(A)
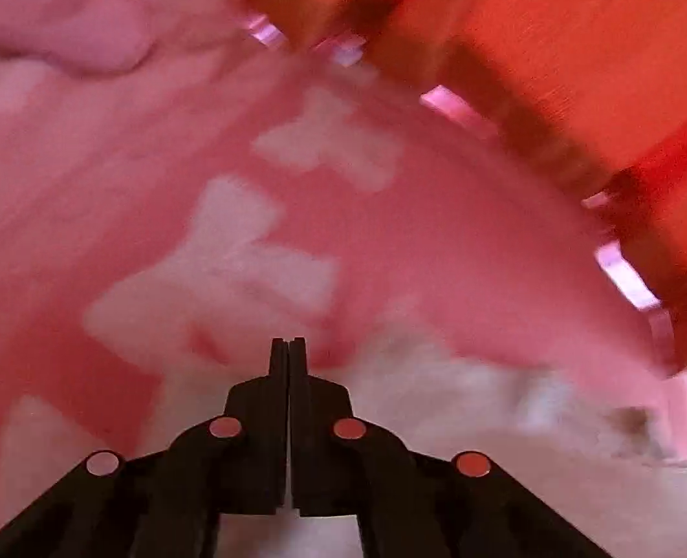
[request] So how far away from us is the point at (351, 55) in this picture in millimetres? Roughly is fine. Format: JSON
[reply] {"answer_mm": 308}
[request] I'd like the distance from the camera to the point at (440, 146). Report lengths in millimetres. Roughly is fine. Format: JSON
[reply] {"answer_mm": 302}
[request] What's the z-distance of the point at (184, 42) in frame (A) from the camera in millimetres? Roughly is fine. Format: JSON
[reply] {"answer_mm": 233}
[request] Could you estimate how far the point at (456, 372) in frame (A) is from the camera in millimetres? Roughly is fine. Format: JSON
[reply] {"answer_mm": 194}
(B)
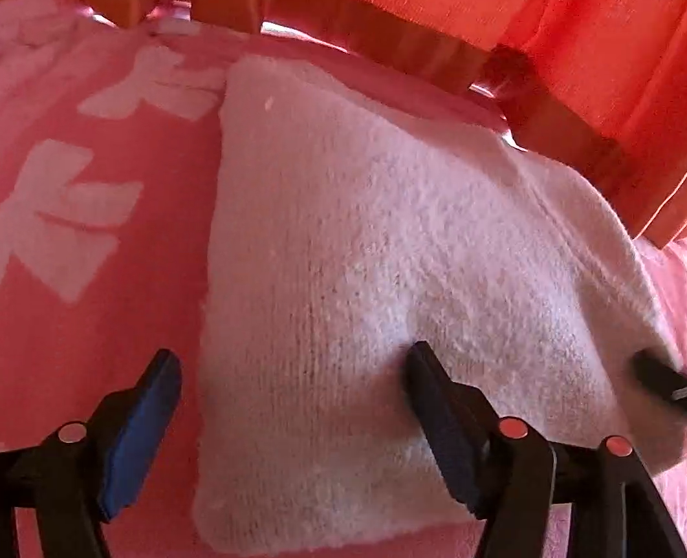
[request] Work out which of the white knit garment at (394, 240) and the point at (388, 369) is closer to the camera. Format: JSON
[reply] {"answer": "point at (388, 369)"}
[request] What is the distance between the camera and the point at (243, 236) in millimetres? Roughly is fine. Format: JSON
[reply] {"answer_mm": 131}
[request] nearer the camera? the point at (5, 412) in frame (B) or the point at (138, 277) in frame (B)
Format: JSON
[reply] {"answer": "point at (5, 412) in frame (B)"}
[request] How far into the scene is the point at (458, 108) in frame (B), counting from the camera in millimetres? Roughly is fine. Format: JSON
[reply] {"answer_mm": 363}
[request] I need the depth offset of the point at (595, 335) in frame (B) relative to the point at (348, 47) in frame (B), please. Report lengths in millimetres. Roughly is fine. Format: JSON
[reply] {"answer_mm": -165}
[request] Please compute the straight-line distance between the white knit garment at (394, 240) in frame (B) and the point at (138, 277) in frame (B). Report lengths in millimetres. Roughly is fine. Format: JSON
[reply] {"answer_mm": 109}
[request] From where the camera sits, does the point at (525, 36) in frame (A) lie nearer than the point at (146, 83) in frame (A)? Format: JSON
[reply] {"answer": false}
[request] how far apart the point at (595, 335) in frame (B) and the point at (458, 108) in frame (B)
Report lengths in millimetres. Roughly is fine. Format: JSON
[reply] {"answer_mm": 280}
